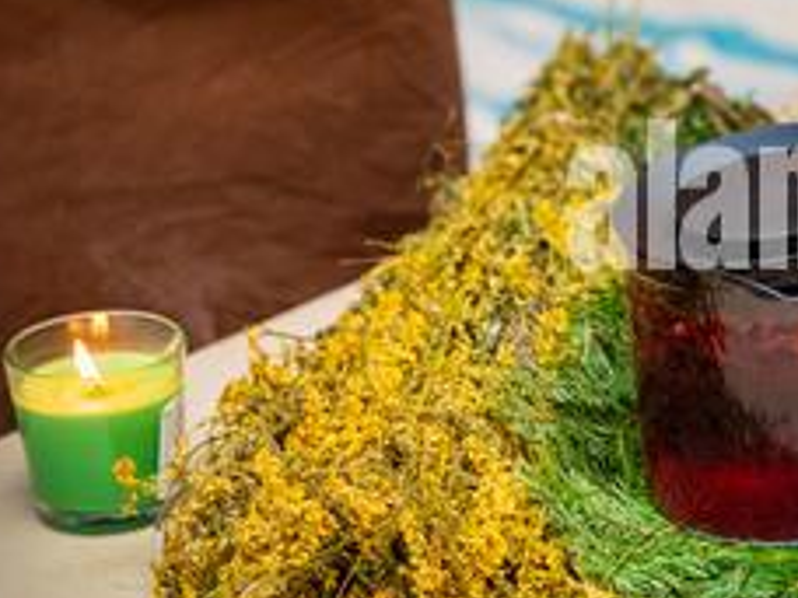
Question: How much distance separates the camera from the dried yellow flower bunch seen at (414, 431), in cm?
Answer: roughly 162.6 centimeters

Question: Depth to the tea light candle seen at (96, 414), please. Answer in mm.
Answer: roughly 1672 millimeters

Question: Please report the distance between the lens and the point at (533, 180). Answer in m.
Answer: roughly 1.852 meters

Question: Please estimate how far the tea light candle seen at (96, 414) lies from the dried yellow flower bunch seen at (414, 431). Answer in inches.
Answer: roughly 5.6 inches

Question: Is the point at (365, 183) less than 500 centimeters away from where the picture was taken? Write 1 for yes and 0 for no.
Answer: 1

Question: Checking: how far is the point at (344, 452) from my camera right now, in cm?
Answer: roughly 161.1 centimeters

